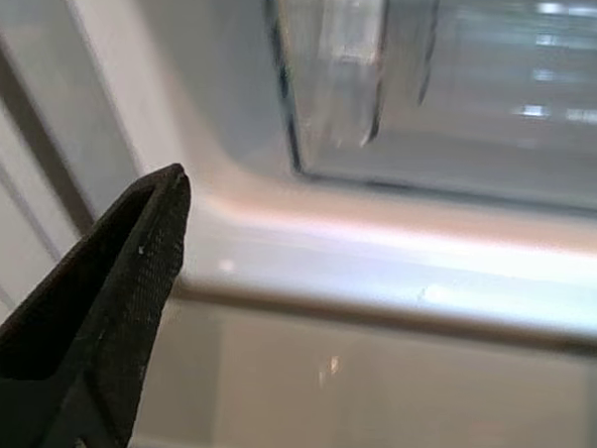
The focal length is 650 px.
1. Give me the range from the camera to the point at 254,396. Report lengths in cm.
About 24.4 cm from the camera.
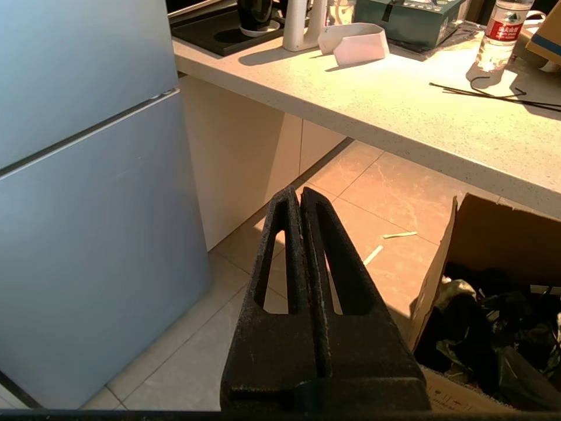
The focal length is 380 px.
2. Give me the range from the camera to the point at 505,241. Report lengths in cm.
About 116.6 cm from the camera.
